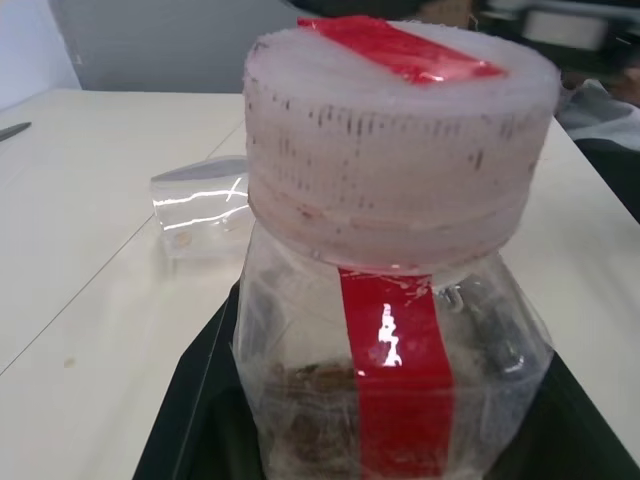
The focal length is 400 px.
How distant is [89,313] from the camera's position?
265mm

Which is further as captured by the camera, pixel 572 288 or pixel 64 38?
pixel 64 38

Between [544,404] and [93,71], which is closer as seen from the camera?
[544,404]

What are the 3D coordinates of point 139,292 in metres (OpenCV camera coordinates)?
(-0.130, 0.038, 0.279)

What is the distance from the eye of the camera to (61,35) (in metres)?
0.757

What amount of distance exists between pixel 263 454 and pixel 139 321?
0.732 ft

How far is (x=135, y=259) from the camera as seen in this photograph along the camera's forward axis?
1.009ft

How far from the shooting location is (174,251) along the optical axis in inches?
11.29

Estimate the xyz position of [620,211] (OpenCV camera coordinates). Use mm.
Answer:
(255, -23, 335)

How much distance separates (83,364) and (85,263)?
106 millimetres

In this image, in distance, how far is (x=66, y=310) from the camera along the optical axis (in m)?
0.268

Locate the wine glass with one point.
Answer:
(199, 207)

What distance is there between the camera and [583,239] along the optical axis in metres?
0.308

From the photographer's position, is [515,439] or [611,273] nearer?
[515,439]

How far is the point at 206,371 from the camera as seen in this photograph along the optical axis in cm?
6.2

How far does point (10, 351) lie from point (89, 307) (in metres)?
0.049

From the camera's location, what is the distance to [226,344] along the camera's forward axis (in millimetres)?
68

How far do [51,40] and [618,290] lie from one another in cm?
95.4
